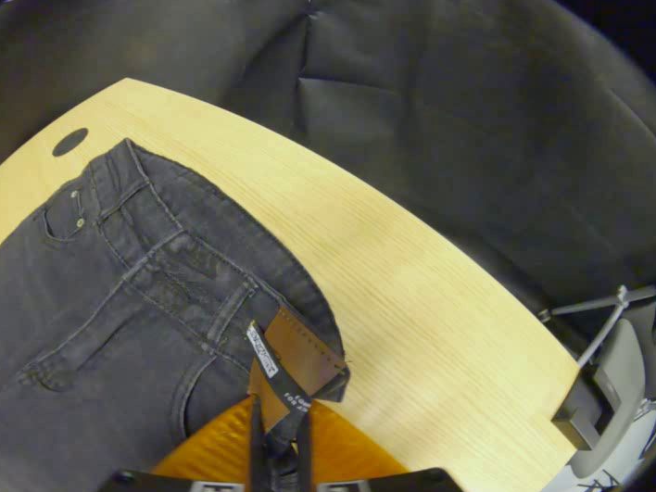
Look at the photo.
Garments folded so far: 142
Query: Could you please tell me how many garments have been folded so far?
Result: 142 garments
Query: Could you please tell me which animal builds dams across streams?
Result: The beaver
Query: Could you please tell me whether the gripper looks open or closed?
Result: It looks closed
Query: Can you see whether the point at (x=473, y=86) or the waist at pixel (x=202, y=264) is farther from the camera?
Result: point at (x=473, y=86)
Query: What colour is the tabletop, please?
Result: The tabletop is a pale yellowish wood colour.
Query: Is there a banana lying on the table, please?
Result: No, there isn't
